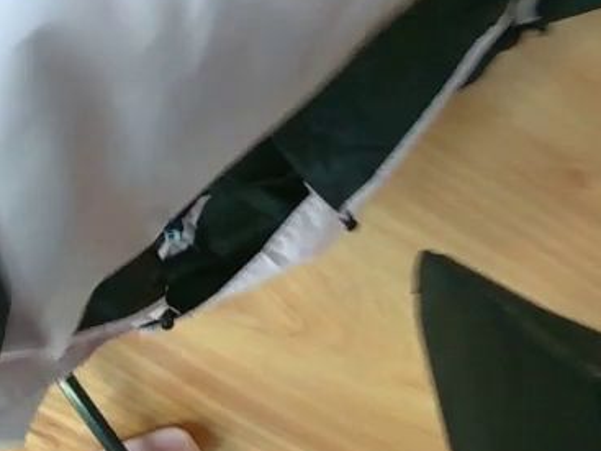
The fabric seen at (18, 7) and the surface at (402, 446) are 224 millimeters apart.
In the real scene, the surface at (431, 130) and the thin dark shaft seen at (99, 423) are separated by 153 millimeters, point to point.
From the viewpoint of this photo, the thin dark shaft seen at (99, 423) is 249 millimeters away.
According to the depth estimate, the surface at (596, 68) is 201 millimeters from the camera.
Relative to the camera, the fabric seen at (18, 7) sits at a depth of 94 millimeters.
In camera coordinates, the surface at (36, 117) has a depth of 101 millimeters.
